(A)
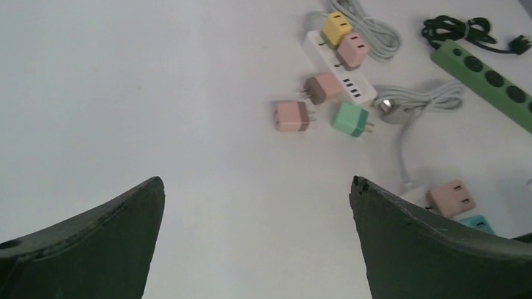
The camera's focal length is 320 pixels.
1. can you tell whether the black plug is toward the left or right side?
Right
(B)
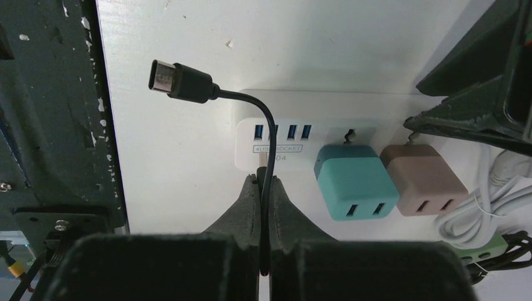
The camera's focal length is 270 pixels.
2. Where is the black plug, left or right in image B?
Left
